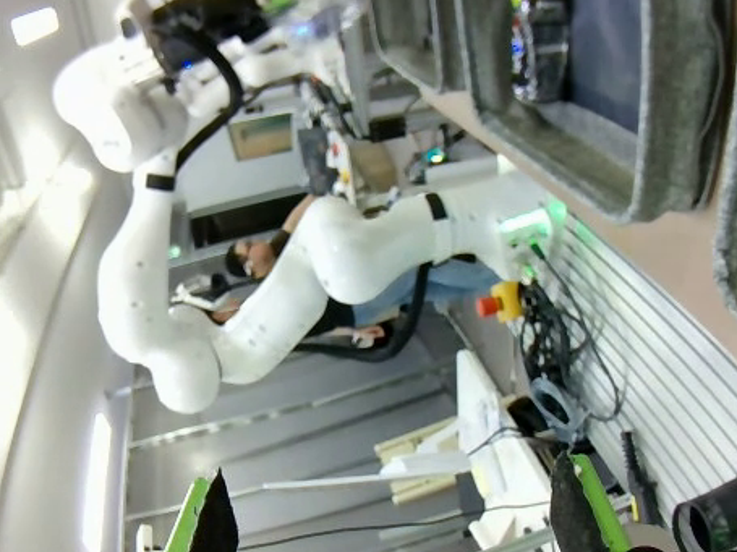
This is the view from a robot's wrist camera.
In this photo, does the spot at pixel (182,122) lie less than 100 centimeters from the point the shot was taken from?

Yes.

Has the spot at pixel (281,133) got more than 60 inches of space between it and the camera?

Yes.

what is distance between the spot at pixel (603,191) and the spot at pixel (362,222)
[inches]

20.2

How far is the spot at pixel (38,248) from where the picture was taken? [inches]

139.1

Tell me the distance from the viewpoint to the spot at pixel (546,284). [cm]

98.6

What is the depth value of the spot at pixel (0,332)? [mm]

2732

